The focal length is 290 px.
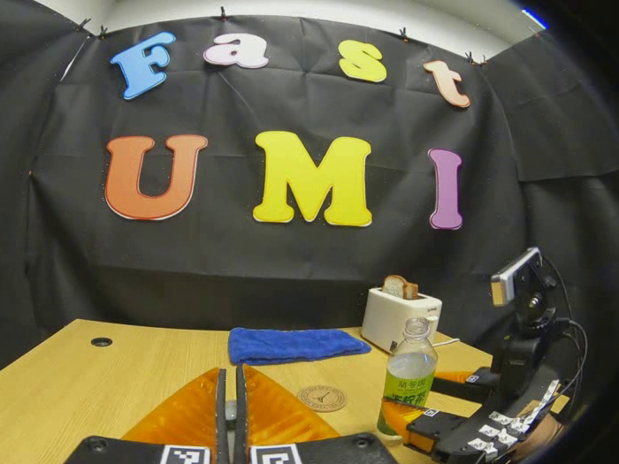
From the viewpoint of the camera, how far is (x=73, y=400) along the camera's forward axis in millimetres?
235

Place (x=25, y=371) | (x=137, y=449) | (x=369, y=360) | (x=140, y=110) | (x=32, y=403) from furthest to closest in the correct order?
(x=140, y=110), (x=369, y=360), (x=25, y=371), (x=32, y=403), (x=137, y=449)

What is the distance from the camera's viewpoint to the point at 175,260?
659 millimetres

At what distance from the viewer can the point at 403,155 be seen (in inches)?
34.13

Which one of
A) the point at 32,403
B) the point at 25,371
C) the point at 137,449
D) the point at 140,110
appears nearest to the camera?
the point at 137,449

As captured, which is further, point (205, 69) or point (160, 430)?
point (205, 69)

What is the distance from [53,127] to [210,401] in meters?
1.06

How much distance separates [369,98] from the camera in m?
0.89

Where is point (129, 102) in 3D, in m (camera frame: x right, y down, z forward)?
(-0.559, -0.527, 0.720)

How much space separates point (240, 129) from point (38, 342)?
3.291 feet

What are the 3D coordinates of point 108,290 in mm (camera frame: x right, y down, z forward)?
(-541, 180, 612)

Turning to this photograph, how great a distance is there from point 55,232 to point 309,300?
791mm

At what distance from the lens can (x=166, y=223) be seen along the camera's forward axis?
674 millimetres

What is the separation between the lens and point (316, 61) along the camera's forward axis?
2.914 ft

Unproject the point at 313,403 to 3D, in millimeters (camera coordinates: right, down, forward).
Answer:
(28, 309, 382)

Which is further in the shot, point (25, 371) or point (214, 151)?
point (214, 151)

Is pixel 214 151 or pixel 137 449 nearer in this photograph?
pixel 137 449

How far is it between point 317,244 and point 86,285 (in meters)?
0.68

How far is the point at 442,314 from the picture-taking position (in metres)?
0.82

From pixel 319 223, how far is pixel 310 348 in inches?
14.43

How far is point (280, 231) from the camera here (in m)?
0.74

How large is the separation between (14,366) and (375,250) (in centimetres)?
91.5

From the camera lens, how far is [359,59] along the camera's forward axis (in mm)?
936
